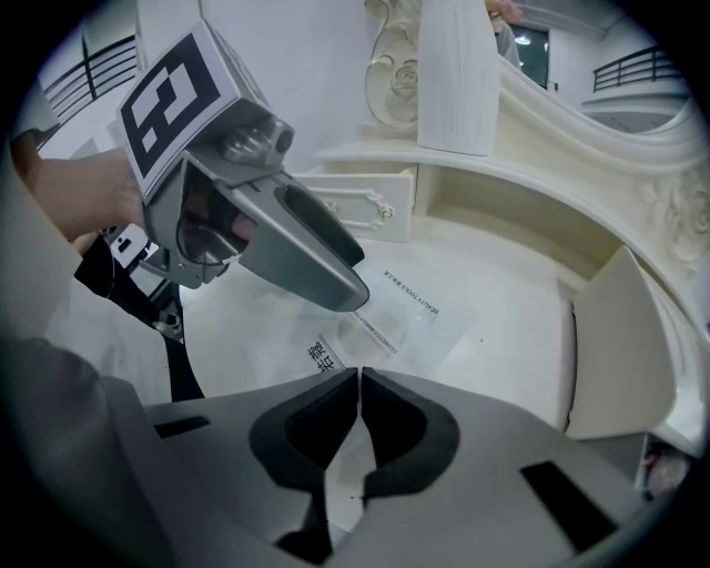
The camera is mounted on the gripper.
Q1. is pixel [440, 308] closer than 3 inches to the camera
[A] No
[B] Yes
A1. [A] No

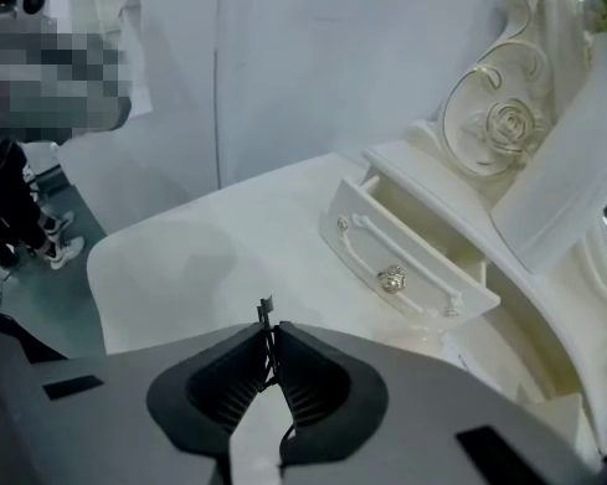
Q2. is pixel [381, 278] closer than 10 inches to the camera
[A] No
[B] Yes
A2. [B] Yes

